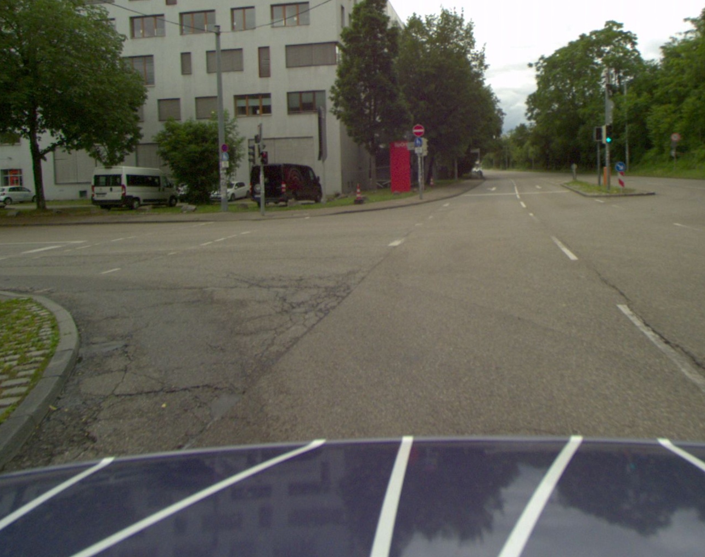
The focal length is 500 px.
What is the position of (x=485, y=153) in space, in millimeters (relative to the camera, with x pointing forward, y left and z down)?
(71867, -20365, -18661)

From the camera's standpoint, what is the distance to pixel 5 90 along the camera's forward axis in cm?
2488

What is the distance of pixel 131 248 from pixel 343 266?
8.29 m

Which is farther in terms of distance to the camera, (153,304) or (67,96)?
(67,96)

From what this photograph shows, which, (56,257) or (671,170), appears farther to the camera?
(671,170)

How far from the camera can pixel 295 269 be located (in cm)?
1000

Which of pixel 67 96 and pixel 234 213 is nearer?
pixel 234 213

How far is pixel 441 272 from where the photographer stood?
26.8 feet

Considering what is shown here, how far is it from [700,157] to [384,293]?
126 feet

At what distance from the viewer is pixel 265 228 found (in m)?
18.6

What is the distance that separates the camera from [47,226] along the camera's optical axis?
81.8ft

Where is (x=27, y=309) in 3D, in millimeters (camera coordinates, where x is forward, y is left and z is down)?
(8158, 4704, 363)

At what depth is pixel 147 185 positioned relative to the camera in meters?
29.9

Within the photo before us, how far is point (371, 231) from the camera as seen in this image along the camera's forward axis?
15.2 m

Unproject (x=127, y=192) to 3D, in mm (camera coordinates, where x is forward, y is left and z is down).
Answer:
(28220, 12001, -4814)

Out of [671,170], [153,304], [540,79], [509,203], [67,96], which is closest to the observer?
[153,304]

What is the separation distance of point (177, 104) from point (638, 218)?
4086 centimetres

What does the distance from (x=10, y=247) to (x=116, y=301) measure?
11949 millimetres

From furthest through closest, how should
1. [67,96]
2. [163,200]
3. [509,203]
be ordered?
[163,200] > [67,96] > [509,203]

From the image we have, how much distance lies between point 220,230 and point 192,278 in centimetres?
947

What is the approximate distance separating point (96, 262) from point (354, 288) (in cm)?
820

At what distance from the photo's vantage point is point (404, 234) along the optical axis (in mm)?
14008

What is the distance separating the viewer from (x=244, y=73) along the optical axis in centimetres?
4124
